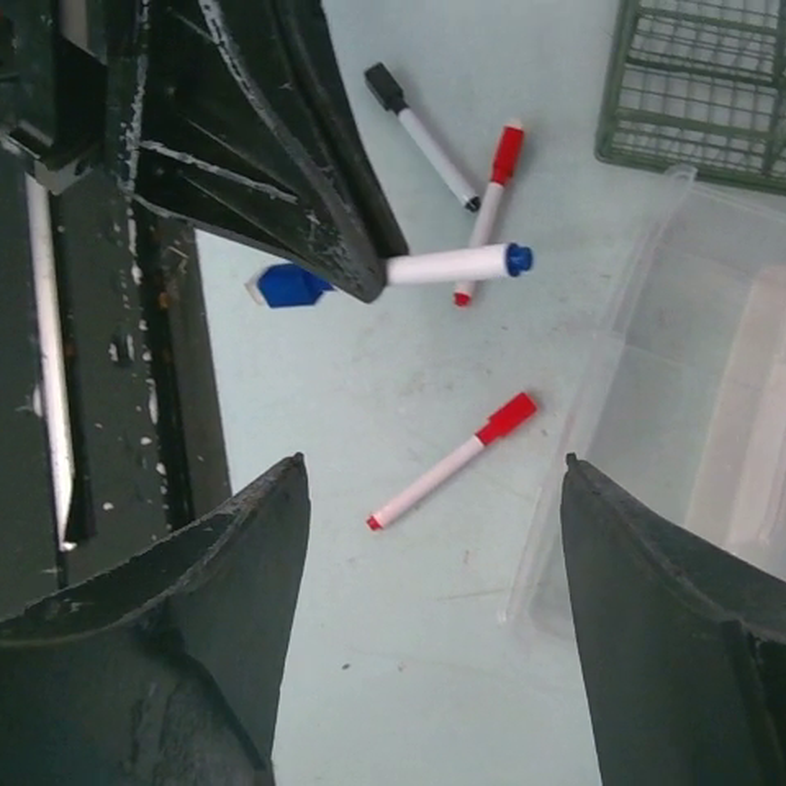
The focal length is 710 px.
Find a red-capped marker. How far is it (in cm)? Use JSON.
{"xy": [519, 408], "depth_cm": 36.5}
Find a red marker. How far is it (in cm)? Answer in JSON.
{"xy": [510, 146], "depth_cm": 39.0}
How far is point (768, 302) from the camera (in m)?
0.380
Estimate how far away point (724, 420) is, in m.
0.368
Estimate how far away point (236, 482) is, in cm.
37.3
